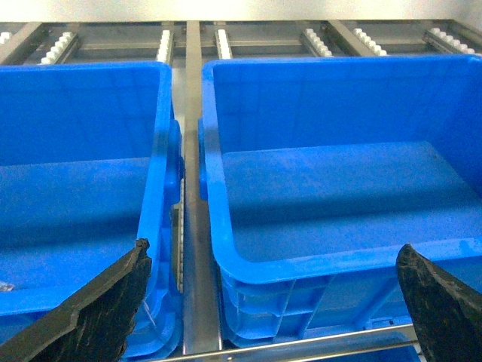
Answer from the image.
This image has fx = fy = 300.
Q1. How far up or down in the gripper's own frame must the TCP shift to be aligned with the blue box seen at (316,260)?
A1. 0.071 m down

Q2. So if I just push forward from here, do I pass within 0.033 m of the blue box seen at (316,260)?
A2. nope

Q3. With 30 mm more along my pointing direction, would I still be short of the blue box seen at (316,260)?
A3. yep

